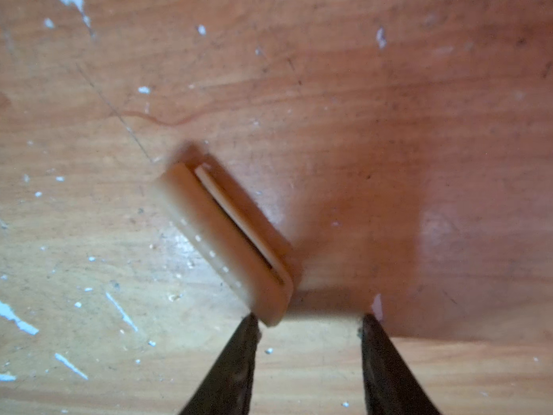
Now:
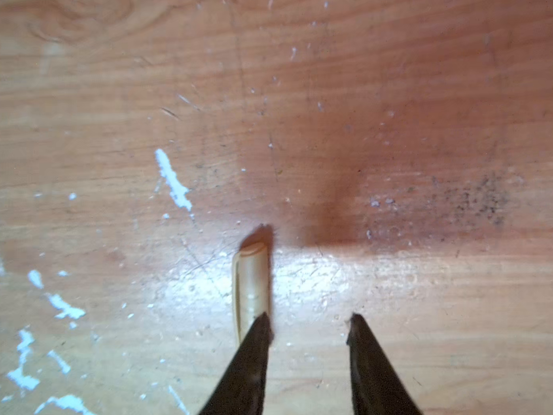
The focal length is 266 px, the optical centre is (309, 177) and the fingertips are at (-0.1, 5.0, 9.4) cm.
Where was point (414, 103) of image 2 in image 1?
out of view
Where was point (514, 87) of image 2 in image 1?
out of view
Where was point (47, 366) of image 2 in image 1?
out of view
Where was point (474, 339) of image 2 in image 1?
out of view
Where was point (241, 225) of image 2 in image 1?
[164, 32]
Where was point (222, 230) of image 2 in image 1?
[136, 44]
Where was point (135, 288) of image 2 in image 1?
[34, 151]
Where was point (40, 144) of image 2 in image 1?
out of view
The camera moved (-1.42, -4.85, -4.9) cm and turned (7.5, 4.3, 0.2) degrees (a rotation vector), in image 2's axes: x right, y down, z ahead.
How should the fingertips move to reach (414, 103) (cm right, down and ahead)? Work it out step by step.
Same point in image 1: out of view, so can't triangulate
Depth ≈ 10.9 cm
Right of the camera = (x - centre x) · depth / focal length = (414 - 309) · 10.9 / 266 = 4.3 cm
Down from the camera = (y - centre y) · depth / focal length = (103 - 177) · 10.9 / 266 = -3.0 cm
From the fingertips = (right, down, depth) - fingertips = (4.3, -3.0, 10.9) - (-0.1, 5.0, 9.4) = (4.4, -8.0, 1.5) cm
Would the fingertips close on that exact spot? no
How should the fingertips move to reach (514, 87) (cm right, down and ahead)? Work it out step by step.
Same point in image 1: out of view, so can't triangulate
Depth ≈ 10.6 cm
Right of the camera ≈ 8.2 cm
Down from the camera ≈ -3.4 cm
From the fingertips = (right, down, depth) - fingertips = (8.2, -3.4, 10.6) - (-0.1, 5.0, 9.4) = (8.3, -8.4, 1.2) cm
Would the fingertips close on that exact spot? no
